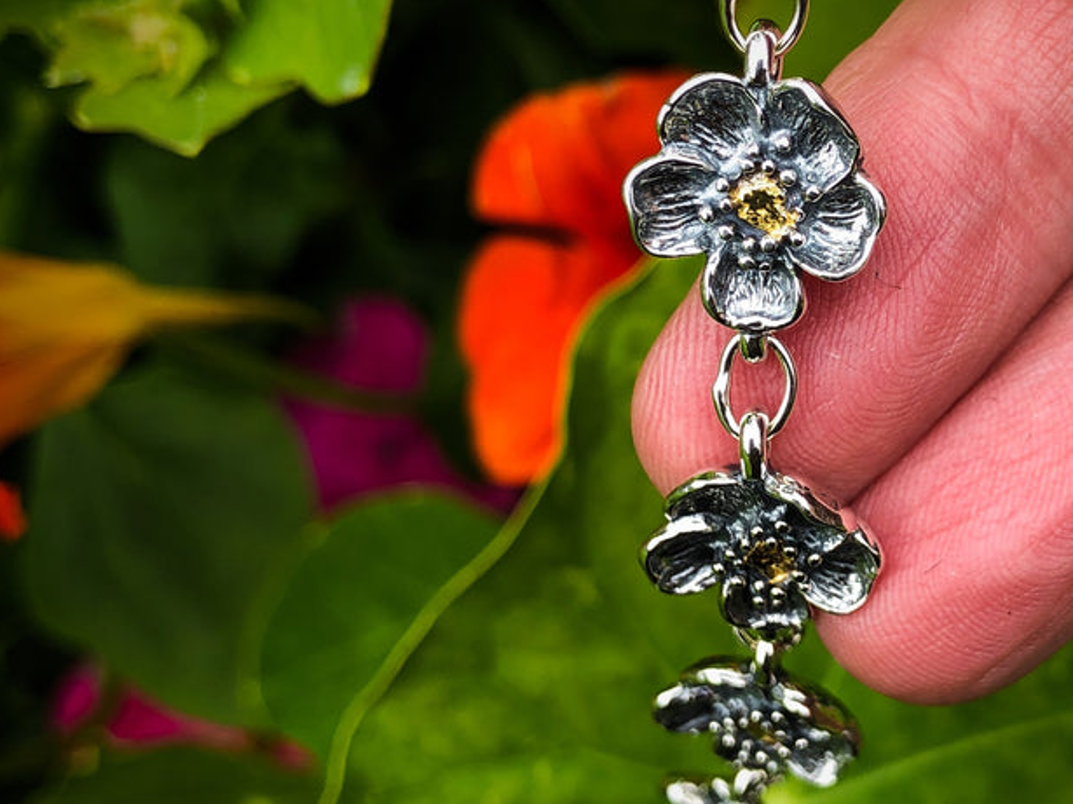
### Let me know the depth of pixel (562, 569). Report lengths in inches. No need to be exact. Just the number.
6

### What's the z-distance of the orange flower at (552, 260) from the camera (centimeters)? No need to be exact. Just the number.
18

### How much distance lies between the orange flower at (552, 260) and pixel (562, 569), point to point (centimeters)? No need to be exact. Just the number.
3

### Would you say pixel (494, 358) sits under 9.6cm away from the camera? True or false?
false

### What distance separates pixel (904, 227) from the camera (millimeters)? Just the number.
149

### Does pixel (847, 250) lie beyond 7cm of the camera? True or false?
true

